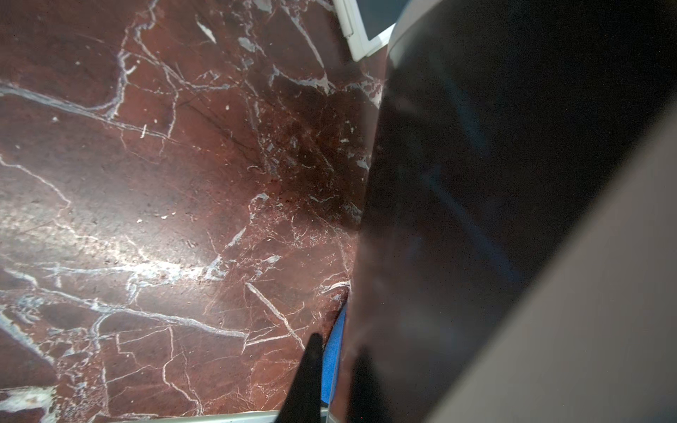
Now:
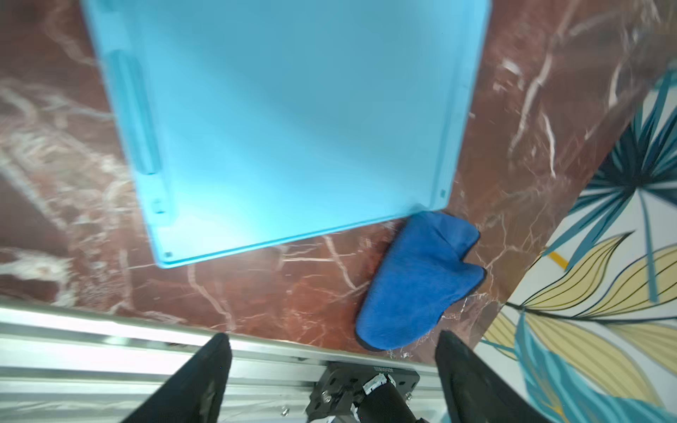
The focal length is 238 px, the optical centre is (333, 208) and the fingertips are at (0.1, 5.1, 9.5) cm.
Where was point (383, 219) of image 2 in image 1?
[330, 293]
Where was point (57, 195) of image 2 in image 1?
[49, 338]
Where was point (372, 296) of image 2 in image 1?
[326, 360]
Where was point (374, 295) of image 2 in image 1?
[328, 358]
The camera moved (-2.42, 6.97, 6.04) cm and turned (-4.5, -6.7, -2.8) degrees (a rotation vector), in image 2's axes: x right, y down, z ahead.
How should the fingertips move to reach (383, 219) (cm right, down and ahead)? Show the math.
Same point in image 1: (330, 293)
Lens distortion: small, but non-square pixels can throw off triangulation
Depth ≈ 25.6 cm
Right of the camera = (x - centre x) × depth / focal length = (383 - 333) × 25.6 / 238 = 5.4 cm
Down from the camera = (y - centre y) × depth / focal length = (219 - 208) × 25.6 / 238 = 1.2 cm
Offset = (right, down, depth) - fingertips = (5.4, 1.2, 25.6) - (0.1, 5.1, 9.5) = (5.3, -3.9, 16.1) cm
Between the fingers? no
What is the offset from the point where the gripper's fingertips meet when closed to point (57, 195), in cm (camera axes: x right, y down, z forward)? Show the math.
Same point in image 1: (49, 338)
Lens distortion: small, but non-square pixels can throw off triangulation
Depth ≈ 13.7 cm
Right of the camera = (x - centre x) × depth / focal length = (57 - 333) × 13.7 / 238 = -15.9 cm
Down from the camera = (y - centre y) × depth / focal length = (195 - 208) × 13.7 / 238 = -0.7 cm
Offset = (right, down, depth) - fingertips = (-15.9, -0.7, 13.7) - (0.1, 5.1, 9.5) = (-16.0, -5.8, 4.2) cm
Between the fingers? no
